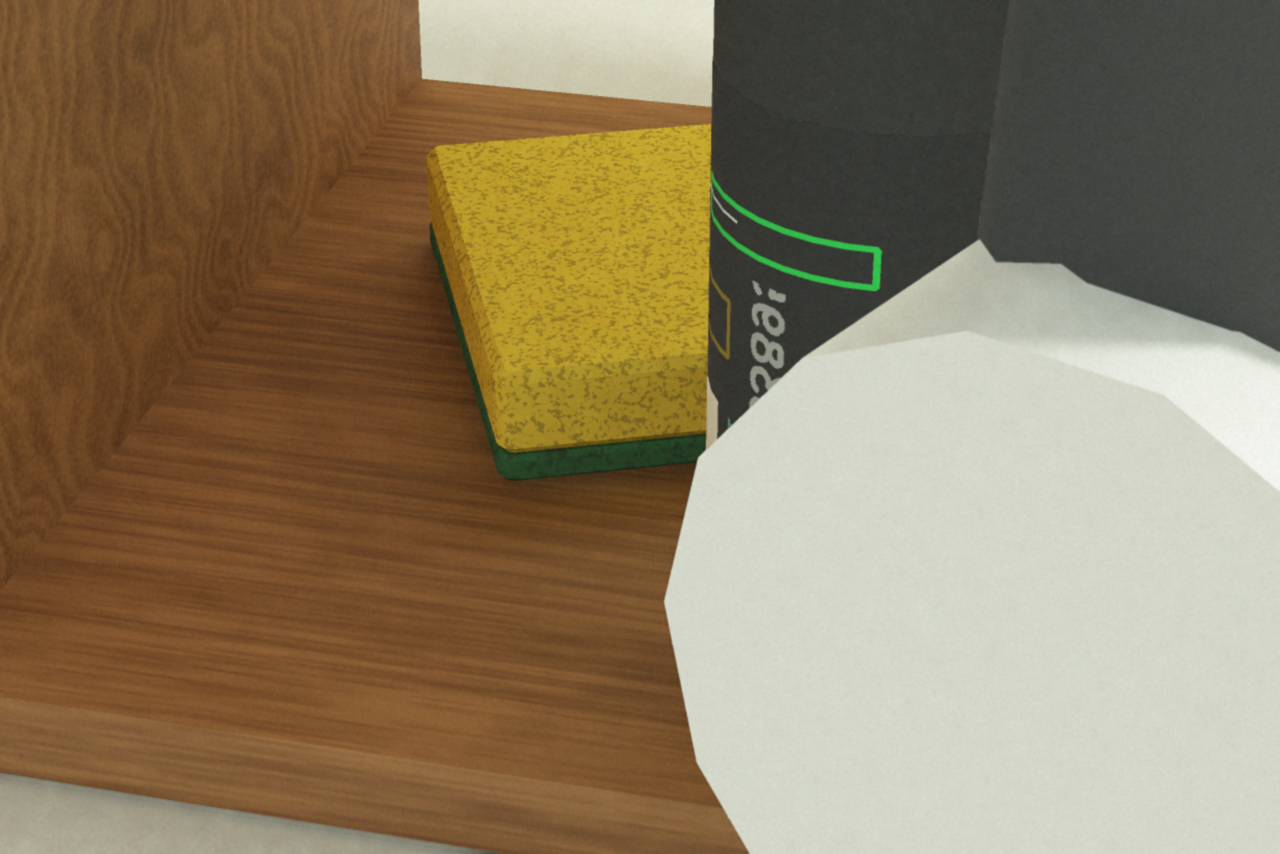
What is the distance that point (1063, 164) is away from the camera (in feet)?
0.82

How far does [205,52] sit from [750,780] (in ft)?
1.00

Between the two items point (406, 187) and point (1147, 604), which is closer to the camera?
point (1147, 604)

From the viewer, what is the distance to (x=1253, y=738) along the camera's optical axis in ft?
0.78

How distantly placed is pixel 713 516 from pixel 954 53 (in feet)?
0.41

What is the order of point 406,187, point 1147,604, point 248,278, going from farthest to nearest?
point 406,187, point 248,278, point 1147,604

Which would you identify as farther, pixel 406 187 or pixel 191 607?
pixel 406 187

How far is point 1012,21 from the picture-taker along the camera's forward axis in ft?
0.86

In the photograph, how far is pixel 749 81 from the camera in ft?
1.27

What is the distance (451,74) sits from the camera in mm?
742

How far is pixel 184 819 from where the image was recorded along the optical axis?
1.479ft

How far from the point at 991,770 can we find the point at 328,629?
22.7 cm

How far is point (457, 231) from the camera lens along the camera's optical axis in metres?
0.56

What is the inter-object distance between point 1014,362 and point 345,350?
0.34 meters

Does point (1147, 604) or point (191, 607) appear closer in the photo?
point (1147, 604)

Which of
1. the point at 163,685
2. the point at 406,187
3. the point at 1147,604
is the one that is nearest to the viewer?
the point at 1147,604

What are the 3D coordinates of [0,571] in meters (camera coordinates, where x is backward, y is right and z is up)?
(-0.479, -0.119, -0.027)

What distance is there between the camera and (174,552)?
491 mm

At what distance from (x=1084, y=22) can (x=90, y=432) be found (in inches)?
12.26

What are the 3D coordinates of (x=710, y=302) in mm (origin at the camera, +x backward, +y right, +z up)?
(-421, 12, 20)

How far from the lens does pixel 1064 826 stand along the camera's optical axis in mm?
258

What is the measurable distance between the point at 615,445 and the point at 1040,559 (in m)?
0.27

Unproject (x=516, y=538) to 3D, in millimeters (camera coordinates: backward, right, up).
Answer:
(-496, -24, -21)
